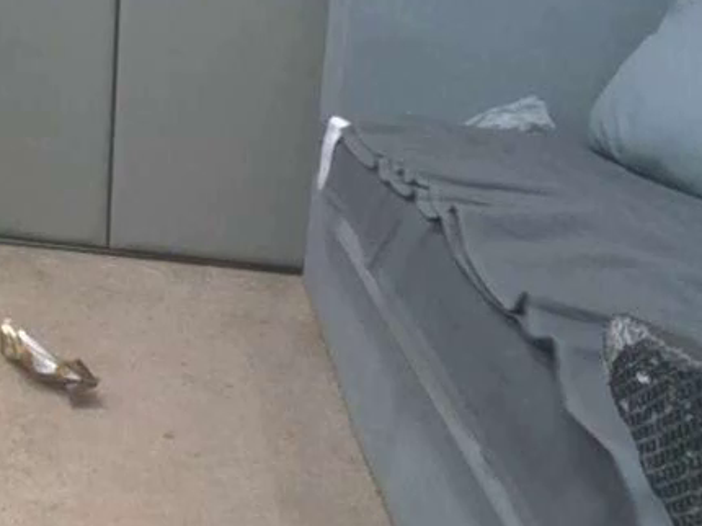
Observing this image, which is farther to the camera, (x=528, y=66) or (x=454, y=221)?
(x=528, y=66)

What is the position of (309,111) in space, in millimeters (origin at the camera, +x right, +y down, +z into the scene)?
(-85, -218, 1573)

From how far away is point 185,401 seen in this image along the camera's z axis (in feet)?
3.65

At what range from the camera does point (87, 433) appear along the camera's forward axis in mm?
993

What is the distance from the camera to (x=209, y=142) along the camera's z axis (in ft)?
5.08

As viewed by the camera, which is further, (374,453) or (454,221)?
(374,453)

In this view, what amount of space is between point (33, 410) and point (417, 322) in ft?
1.78

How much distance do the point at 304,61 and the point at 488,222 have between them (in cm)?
87.2

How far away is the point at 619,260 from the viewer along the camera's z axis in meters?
0.74

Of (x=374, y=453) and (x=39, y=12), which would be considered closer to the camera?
(x=374, y=453)

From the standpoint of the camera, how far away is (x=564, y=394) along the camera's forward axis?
1.702 ft

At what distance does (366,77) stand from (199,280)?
41.3 centimetres

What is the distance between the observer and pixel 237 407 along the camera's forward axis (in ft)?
3.72

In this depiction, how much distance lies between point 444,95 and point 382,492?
0.67m

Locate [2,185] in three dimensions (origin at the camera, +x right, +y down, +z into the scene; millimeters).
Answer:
(-681, -117, 1482)

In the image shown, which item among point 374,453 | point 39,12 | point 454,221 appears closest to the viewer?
point 454,221

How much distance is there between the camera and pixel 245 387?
3.889ft

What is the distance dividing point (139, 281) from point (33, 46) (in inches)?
15.27

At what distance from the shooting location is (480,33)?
4.868 ft

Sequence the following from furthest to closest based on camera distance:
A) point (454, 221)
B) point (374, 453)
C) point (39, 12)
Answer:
point (39, 12), point (374, 453), point (454, 221)

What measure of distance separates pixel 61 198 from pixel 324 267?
53.8cm

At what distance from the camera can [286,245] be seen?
5.353ft

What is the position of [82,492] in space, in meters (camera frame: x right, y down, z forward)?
(-0.314, 0.202, 0.887)
